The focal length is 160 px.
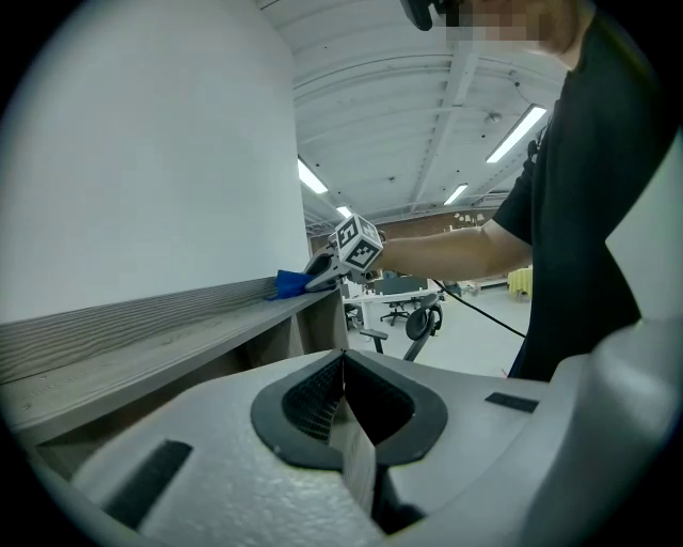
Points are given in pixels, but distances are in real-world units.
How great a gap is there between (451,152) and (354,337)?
143.23 inches

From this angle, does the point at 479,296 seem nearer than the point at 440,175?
No

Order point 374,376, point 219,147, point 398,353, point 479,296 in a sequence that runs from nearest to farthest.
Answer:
point 374,376, point 219,147, point 398,353, point 479,296

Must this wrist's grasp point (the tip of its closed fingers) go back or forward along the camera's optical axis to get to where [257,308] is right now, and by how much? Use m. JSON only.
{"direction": "forward", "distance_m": 0.159}

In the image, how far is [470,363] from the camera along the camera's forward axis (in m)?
1.471

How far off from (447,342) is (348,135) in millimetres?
3167

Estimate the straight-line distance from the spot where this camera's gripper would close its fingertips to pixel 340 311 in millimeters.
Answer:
388

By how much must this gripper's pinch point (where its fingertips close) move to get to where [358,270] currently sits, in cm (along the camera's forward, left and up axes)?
(22.8, -2.7, 5.4)

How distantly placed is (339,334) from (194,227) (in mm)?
470

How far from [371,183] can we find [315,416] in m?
3.576

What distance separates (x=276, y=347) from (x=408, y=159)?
311.1cm

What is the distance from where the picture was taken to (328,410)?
0.276 ft

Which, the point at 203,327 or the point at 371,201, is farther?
the point at 371,201

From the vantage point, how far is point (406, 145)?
6.306 feet

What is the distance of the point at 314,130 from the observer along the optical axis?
1.501 m

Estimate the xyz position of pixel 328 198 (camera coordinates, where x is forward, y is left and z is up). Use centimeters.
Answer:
(348.3, 30.3, 166.6)

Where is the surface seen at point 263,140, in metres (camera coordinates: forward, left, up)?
(0.387, 0.241, 0.403)

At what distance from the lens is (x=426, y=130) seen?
5.177ft

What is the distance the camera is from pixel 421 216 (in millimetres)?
4371

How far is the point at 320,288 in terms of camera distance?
0.369 metres

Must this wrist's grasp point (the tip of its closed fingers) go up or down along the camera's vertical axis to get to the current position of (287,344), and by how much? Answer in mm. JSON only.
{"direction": "down", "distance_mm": 69}

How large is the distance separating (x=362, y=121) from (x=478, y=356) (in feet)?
10.164

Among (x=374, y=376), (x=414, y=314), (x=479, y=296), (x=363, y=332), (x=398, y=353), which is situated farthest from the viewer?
(x=479, y=296)

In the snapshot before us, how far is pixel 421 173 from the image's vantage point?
2731mm

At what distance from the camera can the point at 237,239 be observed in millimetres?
304

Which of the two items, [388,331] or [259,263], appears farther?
[388,331]

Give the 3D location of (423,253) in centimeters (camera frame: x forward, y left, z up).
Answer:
(30.5, -16.5, 3.5)
